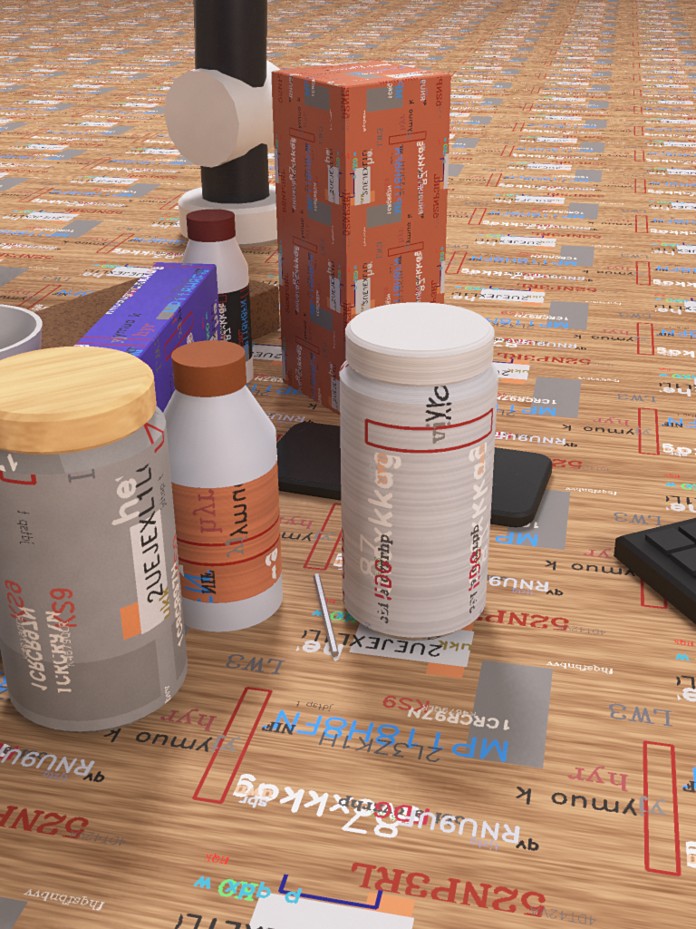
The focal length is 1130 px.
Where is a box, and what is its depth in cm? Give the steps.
Pixel: (355, 204)
Edge pixels: (277, 240), (445, 234)
Apparent size = sqrt((445 - 277)^2 + (240 - 234)^2) = 168 px
Physical size ≈ 10.3 cm
Distance from the camera = focal length * physical size / apparent size = 1130 * 10.3 / 168 = 69.3 cm
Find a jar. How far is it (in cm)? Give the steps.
Pixel: (417, 467)
Edge pixels: (419, 302), (419, 640)
Apparent size = 640 - 302 = 338 px
Physical size ≈ 14.2 cm
Distance from the camera = focal length * physical size / apparent size = 1130 * 14.2 / 338 = 47.5 cm
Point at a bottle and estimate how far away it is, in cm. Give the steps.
Pixel: (223, 490)
Edge pixels: (211, 341), (239, 629)
Apparent size = sqrt((239 - 211)^2 + (629 - 341)^2) = 289 px
Physical size ≈ 12.6 cm
Distance from the camera = focal length * physical size / apparent size = 1130 * 12.6 / 289 = 49.3 cm
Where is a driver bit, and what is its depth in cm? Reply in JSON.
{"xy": [325, 616], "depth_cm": 49.9}
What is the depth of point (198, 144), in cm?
99.5
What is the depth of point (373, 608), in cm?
47.9
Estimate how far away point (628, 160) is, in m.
1.334
